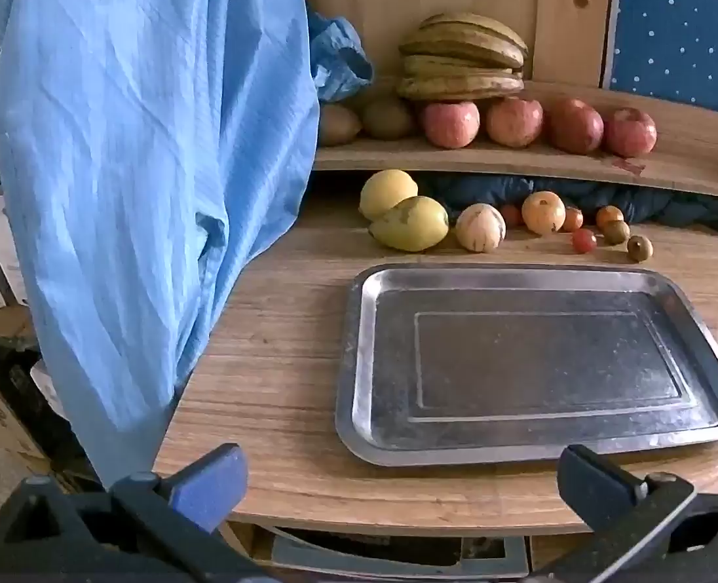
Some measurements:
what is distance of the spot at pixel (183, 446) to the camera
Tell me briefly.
Close to 290 mm.
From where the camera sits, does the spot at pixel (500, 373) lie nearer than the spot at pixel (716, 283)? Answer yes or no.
Yes
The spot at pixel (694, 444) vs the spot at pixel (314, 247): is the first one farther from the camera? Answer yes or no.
No
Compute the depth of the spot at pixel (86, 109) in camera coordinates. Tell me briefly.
Around 262 mm.
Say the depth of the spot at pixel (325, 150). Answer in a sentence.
Its depth is about 515 mm.
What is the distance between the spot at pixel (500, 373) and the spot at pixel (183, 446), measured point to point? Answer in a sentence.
I get 222 mm.
